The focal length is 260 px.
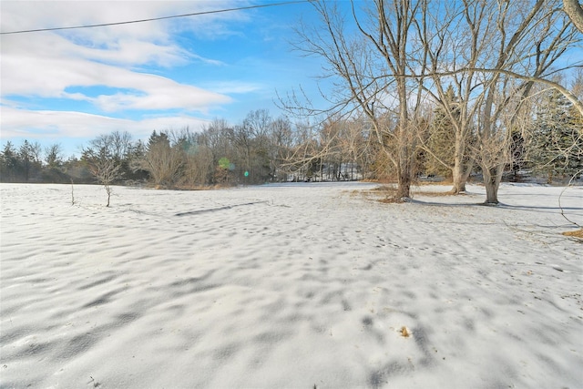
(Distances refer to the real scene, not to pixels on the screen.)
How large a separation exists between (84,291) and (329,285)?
8.06 feet

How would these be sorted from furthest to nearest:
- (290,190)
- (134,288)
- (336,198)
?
(290,190)
(336,198)
(134,288)

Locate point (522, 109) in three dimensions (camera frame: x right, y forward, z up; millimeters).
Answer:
(6452, 7301, 2367)

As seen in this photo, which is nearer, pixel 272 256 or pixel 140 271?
pixel 140 271

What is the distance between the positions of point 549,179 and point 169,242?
39221 millimetres

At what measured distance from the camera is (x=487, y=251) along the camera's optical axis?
4.42 metres

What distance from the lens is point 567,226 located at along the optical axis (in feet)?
22.6

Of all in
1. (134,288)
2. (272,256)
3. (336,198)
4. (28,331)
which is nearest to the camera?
(28,331)

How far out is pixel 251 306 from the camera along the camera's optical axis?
237 cm

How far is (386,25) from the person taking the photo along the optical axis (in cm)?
1010

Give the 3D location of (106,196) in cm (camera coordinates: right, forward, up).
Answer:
(-988, 1392, -10)

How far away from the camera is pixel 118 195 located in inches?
577

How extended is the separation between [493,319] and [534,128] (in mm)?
8477

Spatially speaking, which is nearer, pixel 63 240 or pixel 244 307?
pixel 244 307

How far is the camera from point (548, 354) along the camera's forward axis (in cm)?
186

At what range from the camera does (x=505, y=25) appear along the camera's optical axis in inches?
383

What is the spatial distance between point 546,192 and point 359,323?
23.4 m

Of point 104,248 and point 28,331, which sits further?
point 104,248

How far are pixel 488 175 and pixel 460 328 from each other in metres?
11.3

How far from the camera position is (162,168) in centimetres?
2580

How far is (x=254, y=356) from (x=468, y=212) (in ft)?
32.1

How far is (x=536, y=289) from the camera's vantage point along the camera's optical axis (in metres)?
2.96

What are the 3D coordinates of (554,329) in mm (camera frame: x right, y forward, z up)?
(2186, 2174, -1122)
